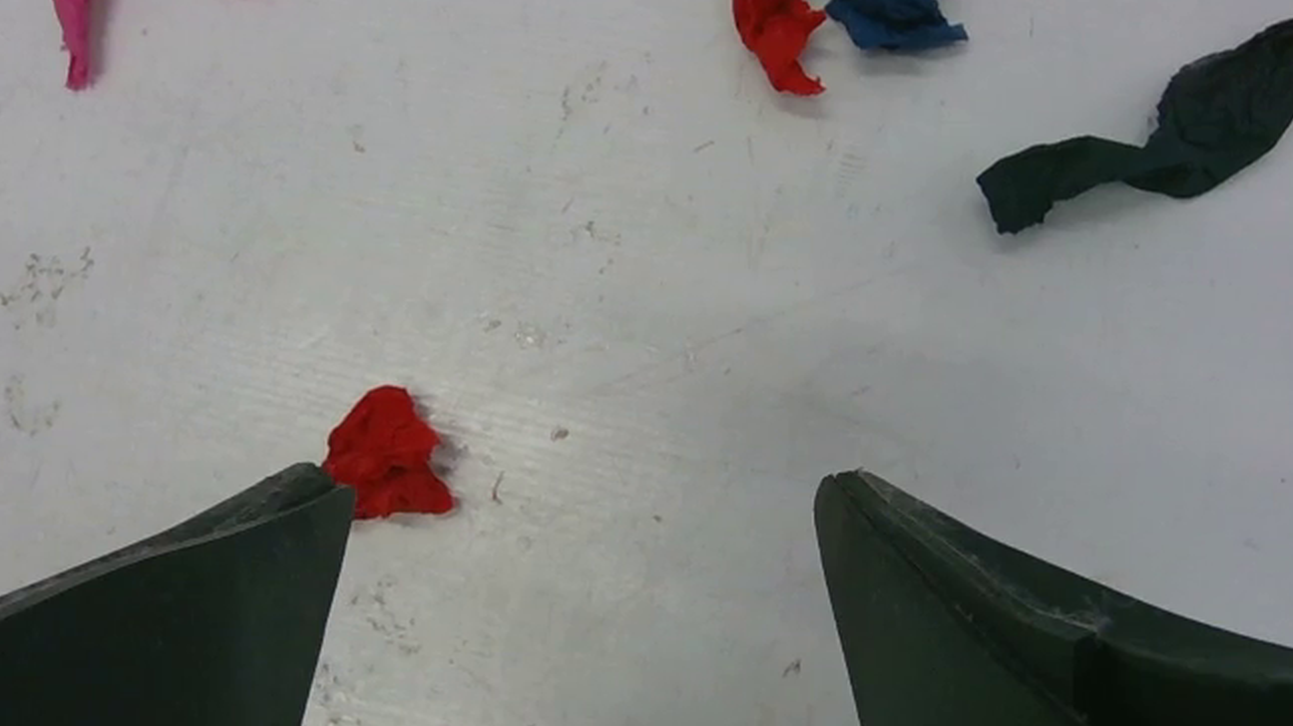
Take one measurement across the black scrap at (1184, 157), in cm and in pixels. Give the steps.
True size: about 3.5 cm
Edges: (1156, 104), (1203, 194)
Size in pixels = sqrt((1203 - 1156)^2 + (194 - 104)^2) = 102 px
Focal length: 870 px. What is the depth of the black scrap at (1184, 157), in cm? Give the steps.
Distance from the camera = focal length * true size / size in pixels = 870 * 3.5 / 102 = 29.9 cm
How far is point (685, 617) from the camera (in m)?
0.280
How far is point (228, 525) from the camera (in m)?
0.111
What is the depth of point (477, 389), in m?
0.300
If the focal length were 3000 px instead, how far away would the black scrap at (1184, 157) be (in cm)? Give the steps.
Distance from the camera = focal length * true size / size in pixels = 3000 * 3.5 / 102 = 102.9 cm
